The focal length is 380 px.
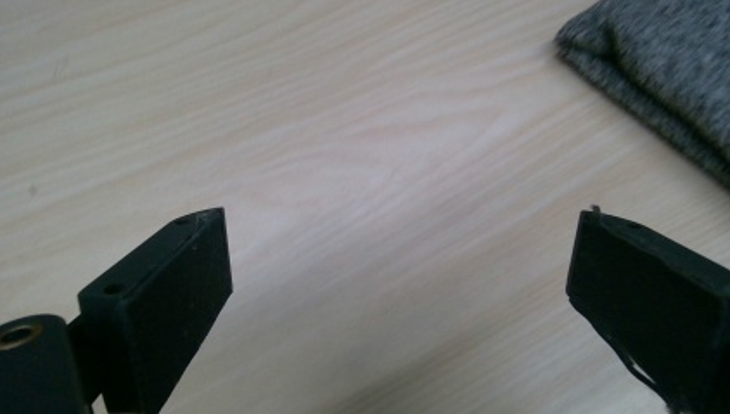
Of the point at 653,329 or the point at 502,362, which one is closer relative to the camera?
the point at 653,329

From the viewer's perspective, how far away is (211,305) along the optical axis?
87mm

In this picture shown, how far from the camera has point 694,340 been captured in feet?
0.21

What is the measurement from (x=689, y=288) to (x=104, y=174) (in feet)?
0.69

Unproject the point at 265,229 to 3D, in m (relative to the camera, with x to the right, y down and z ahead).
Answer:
(-0.041, 0.009, 0.157)

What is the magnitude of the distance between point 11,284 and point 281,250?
110mm

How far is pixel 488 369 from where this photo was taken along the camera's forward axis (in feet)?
0.42

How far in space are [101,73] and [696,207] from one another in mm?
294

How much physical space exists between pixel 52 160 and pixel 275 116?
0.357 ft

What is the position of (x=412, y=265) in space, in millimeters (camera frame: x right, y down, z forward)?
(19, 23, 147)

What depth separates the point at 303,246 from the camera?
15.3 centimetres

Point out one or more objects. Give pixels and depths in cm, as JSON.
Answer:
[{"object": "cloth", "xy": [663, 68], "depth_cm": 17.2}]

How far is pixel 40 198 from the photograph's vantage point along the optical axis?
6.67 inches

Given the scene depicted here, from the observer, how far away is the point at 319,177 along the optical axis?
167mm

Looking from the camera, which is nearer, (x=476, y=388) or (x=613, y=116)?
(x=476, y=388)

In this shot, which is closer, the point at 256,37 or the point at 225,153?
the point at 225,153

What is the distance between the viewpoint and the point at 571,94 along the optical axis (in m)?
0.18

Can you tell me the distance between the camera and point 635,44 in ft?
0.58
